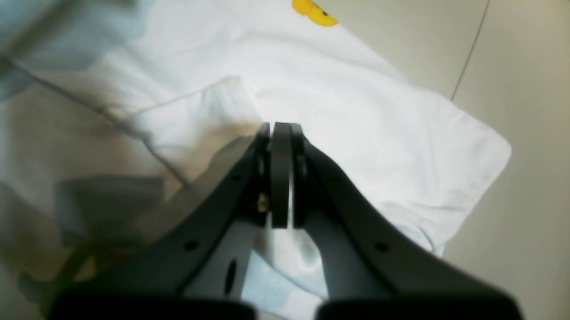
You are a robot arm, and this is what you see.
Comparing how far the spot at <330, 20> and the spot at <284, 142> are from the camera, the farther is the spot at <330, 20>.
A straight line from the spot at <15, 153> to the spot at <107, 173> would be 3.9 centimeters long.
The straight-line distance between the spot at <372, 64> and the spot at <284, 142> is 12.4 centimeters.
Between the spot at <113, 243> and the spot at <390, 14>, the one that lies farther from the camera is the spot at <390, 14>.
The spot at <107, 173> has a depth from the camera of 12.7 centimeters.
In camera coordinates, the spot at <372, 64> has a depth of 18.3 centimeters.
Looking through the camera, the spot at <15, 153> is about 11.4 centimeters away.
